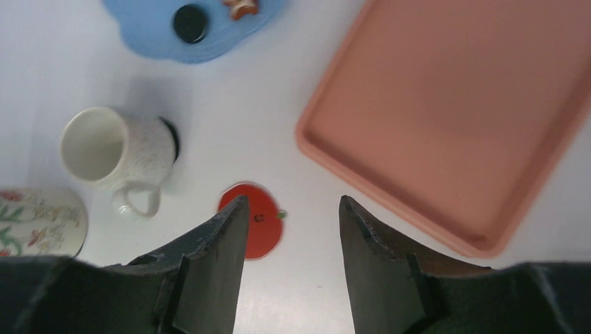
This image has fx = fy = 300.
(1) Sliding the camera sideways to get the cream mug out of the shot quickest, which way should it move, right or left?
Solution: Right
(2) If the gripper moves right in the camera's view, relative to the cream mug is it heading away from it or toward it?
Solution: Away from it
